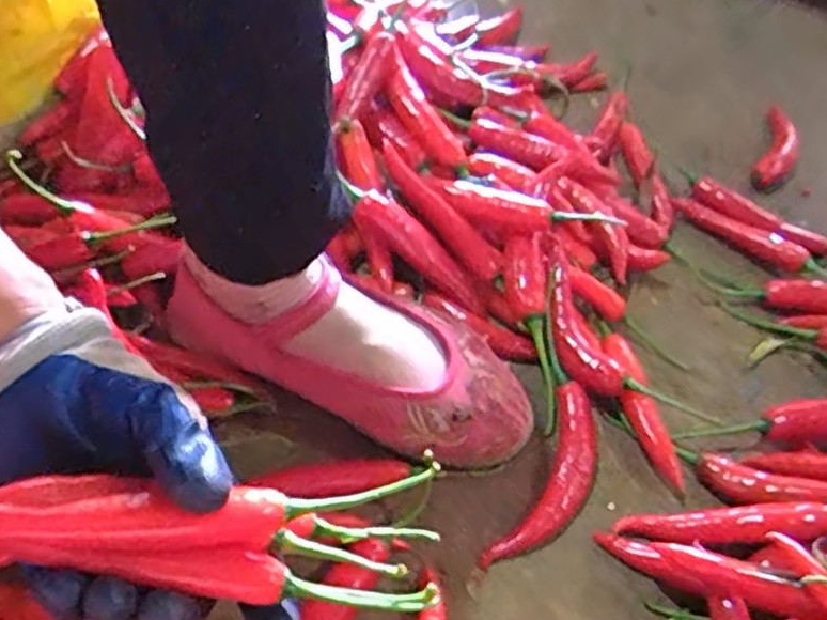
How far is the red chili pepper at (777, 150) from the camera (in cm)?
62.5
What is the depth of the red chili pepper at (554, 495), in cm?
42.7
